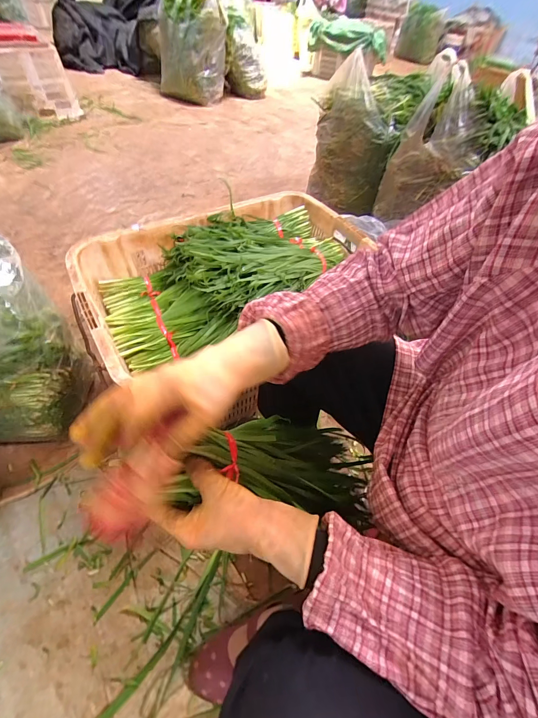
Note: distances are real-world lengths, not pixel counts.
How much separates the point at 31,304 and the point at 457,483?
758 millimetres

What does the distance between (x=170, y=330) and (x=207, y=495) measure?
47.0cm

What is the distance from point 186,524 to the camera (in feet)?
1.01

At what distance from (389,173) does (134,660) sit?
55.65 inches

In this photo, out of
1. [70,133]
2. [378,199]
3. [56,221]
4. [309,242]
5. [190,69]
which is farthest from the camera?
[190,69]

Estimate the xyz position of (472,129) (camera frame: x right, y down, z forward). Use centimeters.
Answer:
(55.5, -62.8, 84.6)

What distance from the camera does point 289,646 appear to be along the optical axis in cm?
28.9

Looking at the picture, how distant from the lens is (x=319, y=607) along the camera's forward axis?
26.1cm

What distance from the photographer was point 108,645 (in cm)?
56.0

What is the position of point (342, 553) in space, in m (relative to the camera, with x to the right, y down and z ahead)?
(0.067, 0.179, 0.284)

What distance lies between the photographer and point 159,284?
0.80 m

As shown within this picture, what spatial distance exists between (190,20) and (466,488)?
113.24 inches

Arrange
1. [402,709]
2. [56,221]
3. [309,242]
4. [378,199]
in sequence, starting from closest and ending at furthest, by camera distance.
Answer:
1. [402,709]
2. [309,242]
3. [378,199]
4. [56,221]

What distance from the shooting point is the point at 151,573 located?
62.4cm

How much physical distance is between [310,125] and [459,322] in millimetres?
2461

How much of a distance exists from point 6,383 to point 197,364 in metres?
0.57

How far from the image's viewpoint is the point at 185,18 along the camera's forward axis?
192.5 centimetres

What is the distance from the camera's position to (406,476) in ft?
1.13

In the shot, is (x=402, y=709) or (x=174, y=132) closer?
(x=402, y=709)

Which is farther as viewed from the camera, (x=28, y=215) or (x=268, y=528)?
(x=28, y=215)

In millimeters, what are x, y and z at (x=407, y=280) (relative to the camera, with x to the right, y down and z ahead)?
(141, -79, 315)

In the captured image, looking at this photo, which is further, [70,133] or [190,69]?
[190,69]

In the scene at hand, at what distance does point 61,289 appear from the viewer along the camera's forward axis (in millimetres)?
1063
